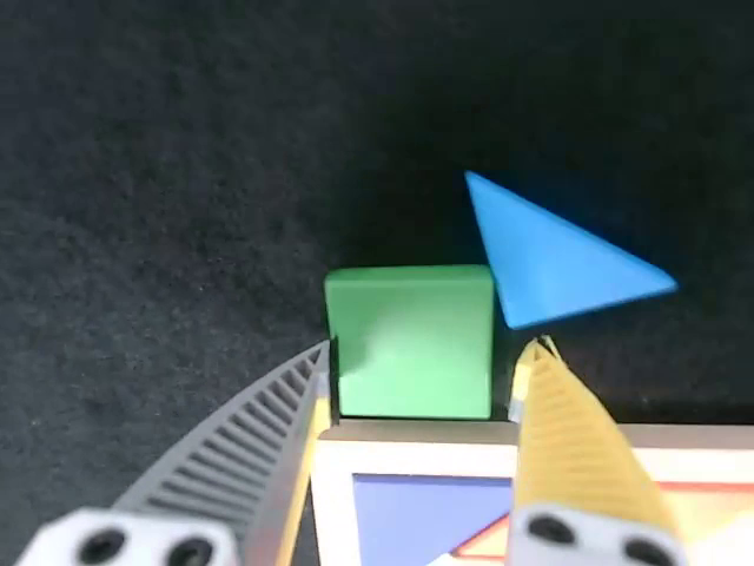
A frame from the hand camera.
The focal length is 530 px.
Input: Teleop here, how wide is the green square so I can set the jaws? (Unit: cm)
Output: Approximately 3.3cm
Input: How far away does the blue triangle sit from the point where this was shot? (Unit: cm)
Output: Approximately 10.8cm
